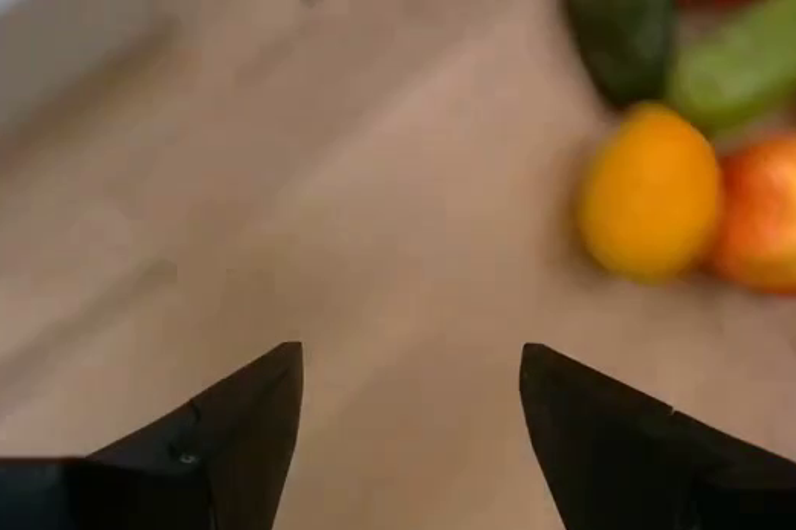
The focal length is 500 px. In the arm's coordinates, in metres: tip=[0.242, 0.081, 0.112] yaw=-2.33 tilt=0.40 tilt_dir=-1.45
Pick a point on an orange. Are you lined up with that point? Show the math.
Orange: pixel (648, 193)
Where the gripper would land: (306, 309)
Error right in the image ≈ 0.160 m
Error up in the image ≈ 0.054 m
Image right, in the arm's axes = (cos(yaw), sin(yaw)) = (cos(-2.33), sin(-2.33)) = (-0.688, -0.725)
Image up, in the arm's axes = (-sin(yaw), cos(yaw)) = (0.725, -0.688)
Move = error right × image right + error up × image up = 0.160 × (-0.688, -0.725) + 0.054 × (0.725, -0.688) = (-0.071, -0.153) m
Goal = tip + move = (0.242, 0.081) + (-0.071, -0.153) = (0.171, -0.072) m
Distance to move = √((-0.071)² + (-0.153)²) = 0.169 m
Lined up (within 0.02 m)? 0.169 ≥ 0.02, so no
